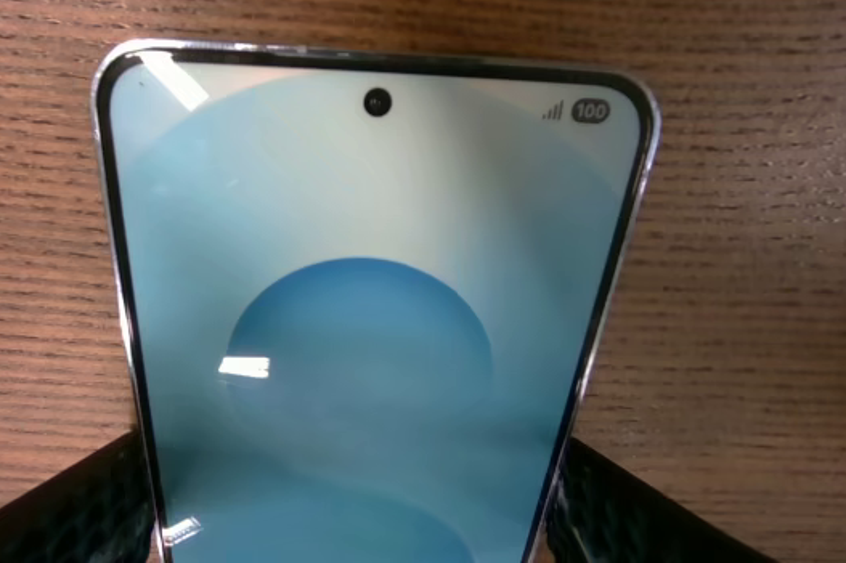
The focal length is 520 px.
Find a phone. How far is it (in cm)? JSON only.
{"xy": [371, 204], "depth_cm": 6.8}
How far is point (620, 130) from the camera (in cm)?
6.5
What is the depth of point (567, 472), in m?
0.090
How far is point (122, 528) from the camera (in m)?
0.084
